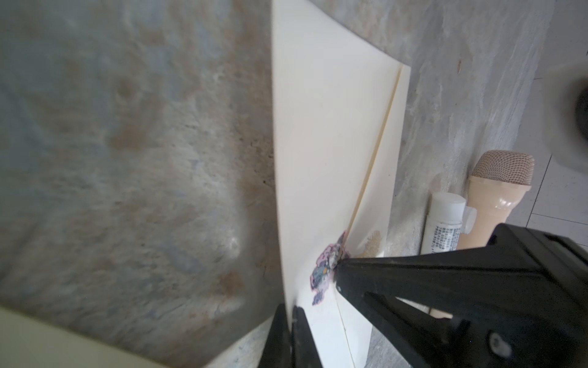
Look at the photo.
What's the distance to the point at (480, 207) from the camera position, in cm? Approximately 23.0 cm.
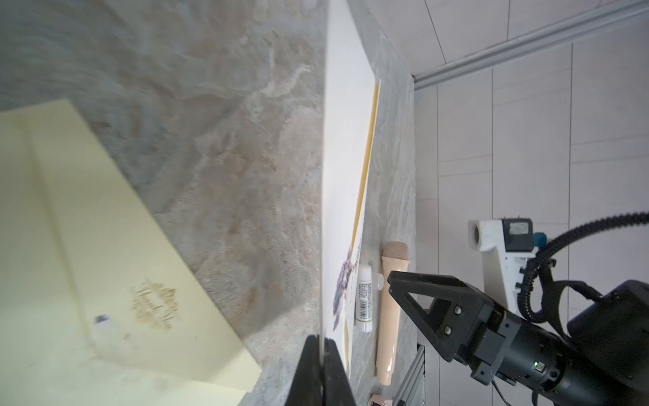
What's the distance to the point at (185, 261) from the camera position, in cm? Approximately 15.9 cm.
